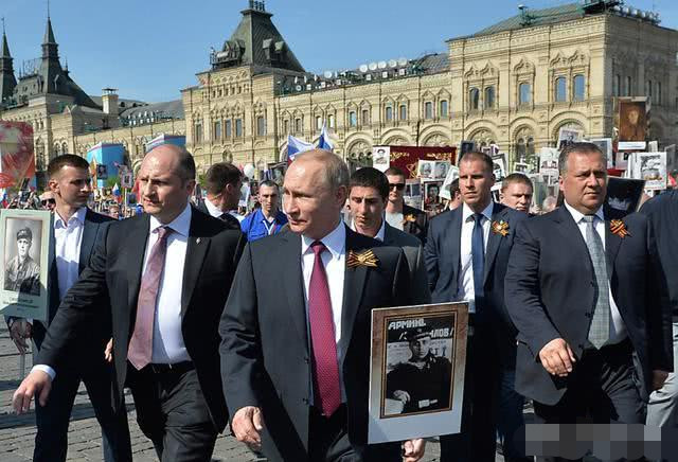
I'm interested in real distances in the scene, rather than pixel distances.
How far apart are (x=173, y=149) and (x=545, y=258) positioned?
80.2 inches

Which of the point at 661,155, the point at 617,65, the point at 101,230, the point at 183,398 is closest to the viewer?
the point at 183,398

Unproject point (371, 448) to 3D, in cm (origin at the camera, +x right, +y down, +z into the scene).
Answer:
(13, 89, 318)

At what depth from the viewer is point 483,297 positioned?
5332 millimetres

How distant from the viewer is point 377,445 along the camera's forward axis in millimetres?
3197

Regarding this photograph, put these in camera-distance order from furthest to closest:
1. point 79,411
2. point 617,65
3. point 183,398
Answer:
1. point 617,65
2. point 79,411
3. point 183,398

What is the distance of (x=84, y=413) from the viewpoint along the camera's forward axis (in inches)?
284

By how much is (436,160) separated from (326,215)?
17046 millimetres

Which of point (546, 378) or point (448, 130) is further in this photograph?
point (448, 130)

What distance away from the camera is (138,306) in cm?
389

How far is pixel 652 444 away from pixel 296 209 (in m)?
1.76

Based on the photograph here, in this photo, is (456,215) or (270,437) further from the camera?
(456,215)

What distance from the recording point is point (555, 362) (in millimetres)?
3795

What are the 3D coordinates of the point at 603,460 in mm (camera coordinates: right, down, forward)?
(1245, 1081, 3680)

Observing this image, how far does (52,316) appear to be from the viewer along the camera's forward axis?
210 inches

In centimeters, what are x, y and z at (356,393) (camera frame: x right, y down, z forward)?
(7, 66, 316)

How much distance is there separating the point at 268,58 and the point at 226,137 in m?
9.21

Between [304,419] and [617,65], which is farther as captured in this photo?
[617,65]

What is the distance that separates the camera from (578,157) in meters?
4.15

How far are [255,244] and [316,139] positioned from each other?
63.4 metres

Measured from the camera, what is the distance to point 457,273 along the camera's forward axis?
543 centimetres

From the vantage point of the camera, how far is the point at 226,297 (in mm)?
4008

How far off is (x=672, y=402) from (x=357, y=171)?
261cm
